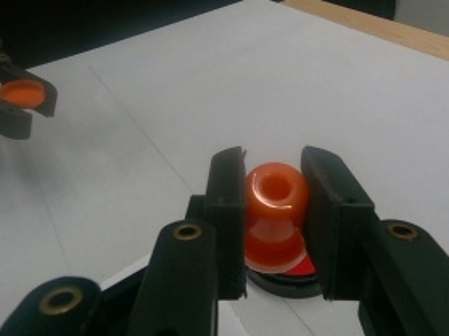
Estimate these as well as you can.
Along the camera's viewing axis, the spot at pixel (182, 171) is 0.271 metres out.
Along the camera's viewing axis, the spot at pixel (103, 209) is 0.252 metres out.
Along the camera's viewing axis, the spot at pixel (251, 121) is 0.308 metres out.
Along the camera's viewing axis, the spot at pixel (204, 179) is 0.261 metres out.
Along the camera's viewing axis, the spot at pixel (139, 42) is 0.459 metres out.
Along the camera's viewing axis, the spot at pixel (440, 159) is 0.242 metres out.
